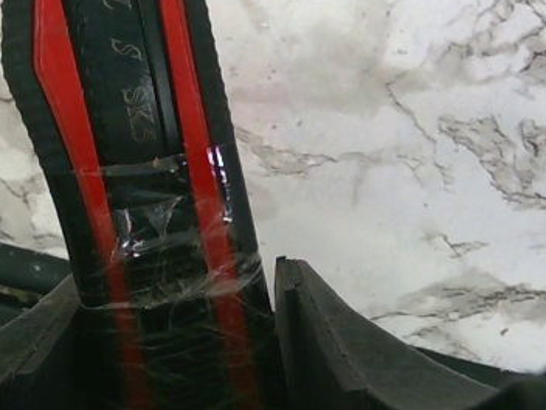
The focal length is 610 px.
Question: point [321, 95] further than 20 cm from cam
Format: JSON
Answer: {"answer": true}

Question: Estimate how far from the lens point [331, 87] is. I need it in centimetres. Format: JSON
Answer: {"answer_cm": 26.5}

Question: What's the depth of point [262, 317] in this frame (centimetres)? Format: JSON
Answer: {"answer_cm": 10.4}

